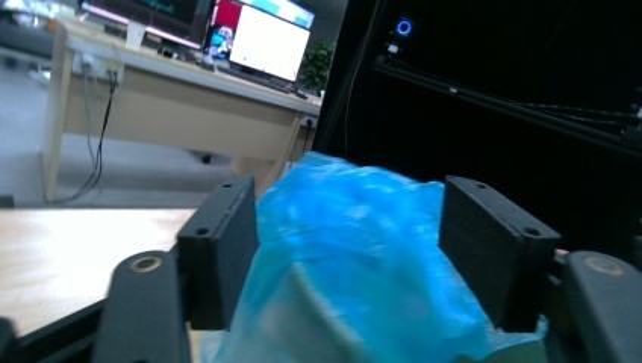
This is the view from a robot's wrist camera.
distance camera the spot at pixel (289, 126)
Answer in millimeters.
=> 2073
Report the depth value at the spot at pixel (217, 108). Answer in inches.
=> 67.0
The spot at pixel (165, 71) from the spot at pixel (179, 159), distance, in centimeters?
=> 100.9
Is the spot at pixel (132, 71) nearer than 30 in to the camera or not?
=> no
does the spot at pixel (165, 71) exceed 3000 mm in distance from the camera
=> no
